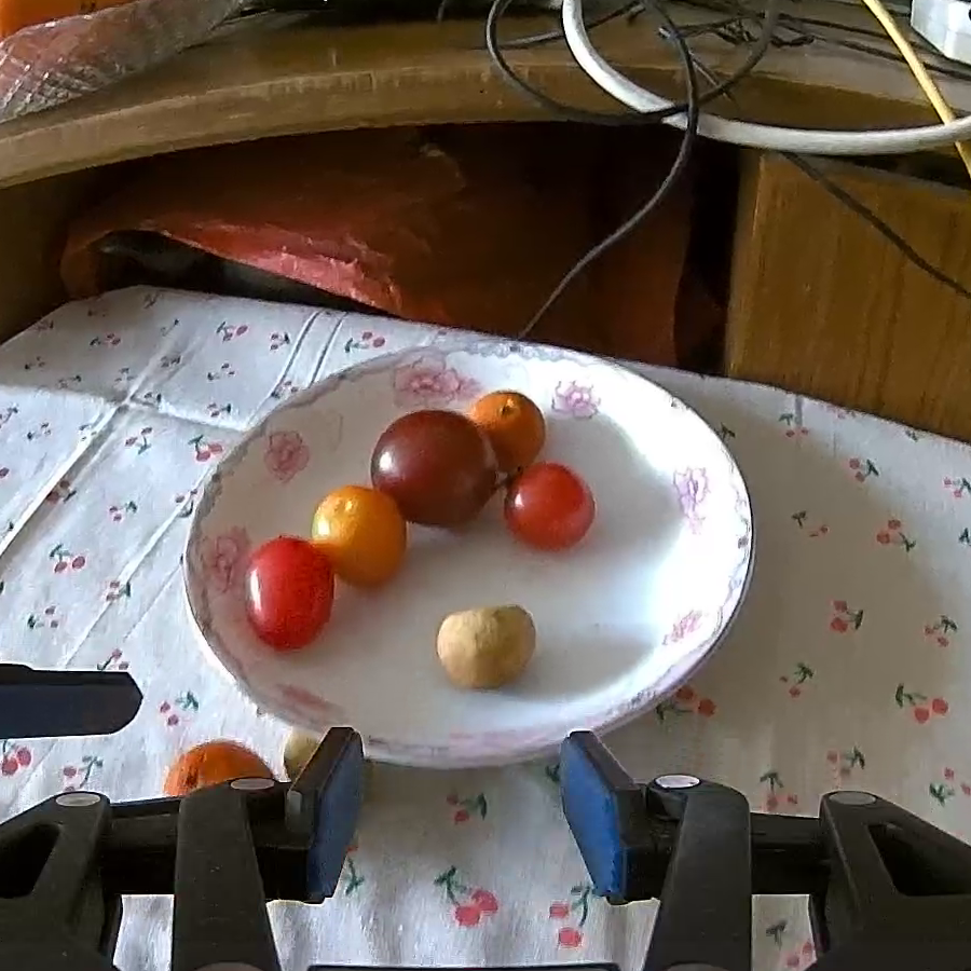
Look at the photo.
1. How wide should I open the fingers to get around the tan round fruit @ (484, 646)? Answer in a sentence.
The width of the tan round fruit @ (484, 646) is 0.028 m.
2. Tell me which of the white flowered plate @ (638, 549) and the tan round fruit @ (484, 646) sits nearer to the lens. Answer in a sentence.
Of the white flowered plate @ (638, 549) and the tan round fruit @ (484, 646), the camera is closer to the tan round fruit.
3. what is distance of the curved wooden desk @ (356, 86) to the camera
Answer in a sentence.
The distance from the camera to the curved wooden desk @ (356, 86) comes out to 0.253 m.
